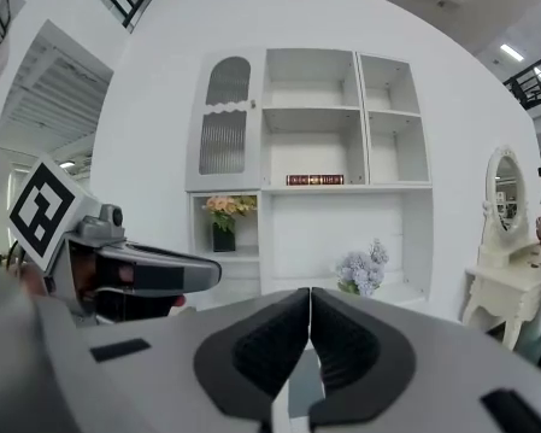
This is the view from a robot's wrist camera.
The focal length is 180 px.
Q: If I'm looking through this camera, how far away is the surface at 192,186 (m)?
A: 0.695 m
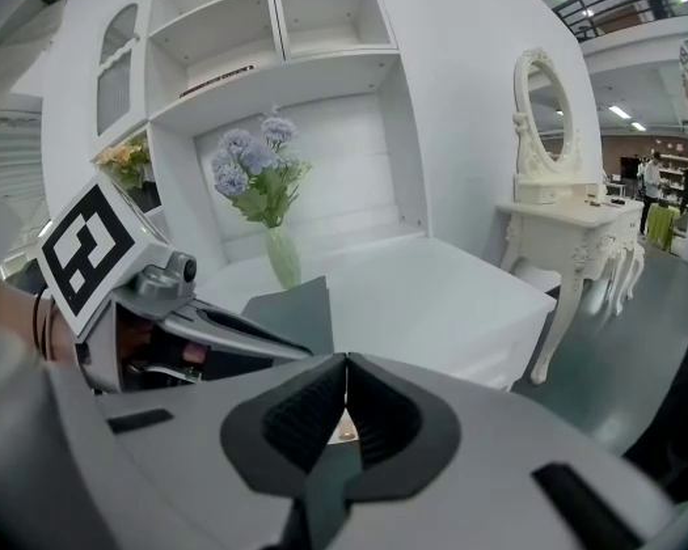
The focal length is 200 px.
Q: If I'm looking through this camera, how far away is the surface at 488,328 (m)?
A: 0.204 m
